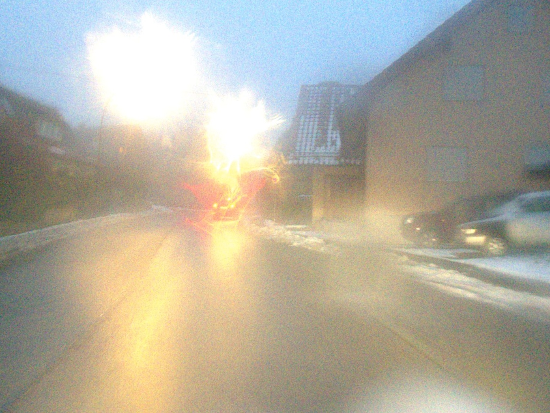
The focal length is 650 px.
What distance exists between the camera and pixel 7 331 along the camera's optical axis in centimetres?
765

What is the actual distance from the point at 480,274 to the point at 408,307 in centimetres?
413

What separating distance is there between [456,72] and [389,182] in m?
4.40

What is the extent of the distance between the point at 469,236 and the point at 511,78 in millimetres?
7458

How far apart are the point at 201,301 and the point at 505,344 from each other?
4763mm

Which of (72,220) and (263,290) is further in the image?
(72,220)

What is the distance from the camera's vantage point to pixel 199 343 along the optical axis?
7076mm

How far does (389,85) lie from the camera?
2339 cm

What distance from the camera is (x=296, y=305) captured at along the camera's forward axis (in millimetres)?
9827

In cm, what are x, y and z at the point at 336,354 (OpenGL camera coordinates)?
(63, -144, -672)

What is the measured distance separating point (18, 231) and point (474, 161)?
637 inches

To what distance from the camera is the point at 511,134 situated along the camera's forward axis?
22279mm

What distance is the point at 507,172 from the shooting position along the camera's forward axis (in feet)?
74.6

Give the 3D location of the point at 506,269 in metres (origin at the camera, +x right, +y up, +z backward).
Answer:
(5.03, -1.30, -14.29)

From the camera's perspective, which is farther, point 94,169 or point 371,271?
point 94,169

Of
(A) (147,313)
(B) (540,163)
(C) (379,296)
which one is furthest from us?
(B) (540,163)

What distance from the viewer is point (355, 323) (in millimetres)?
8495

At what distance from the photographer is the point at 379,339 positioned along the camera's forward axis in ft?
24.7

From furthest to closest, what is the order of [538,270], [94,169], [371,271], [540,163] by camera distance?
[94,169] → [540,163] → [371,271] → [538,270]

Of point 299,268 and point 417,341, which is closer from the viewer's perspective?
point 417,341

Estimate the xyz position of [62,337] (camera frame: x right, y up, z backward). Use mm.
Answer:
(-2358, -1383, -7266)

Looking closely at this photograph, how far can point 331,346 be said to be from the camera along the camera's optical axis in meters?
7.03

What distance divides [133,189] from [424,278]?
37.4 m
